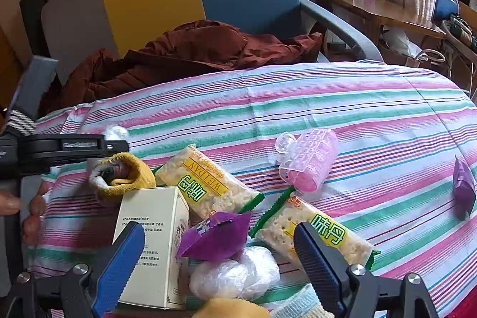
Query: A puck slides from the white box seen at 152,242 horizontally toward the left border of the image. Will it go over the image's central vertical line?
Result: no
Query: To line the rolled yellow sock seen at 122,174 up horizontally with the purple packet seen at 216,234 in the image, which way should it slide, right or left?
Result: right
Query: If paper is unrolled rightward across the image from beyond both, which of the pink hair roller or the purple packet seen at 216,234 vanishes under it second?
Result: the pink hair roller
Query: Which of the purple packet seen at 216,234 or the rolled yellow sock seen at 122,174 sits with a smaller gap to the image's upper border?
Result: the rolled yellow sock
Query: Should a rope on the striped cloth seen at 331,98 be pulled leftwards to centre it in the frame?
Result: yes
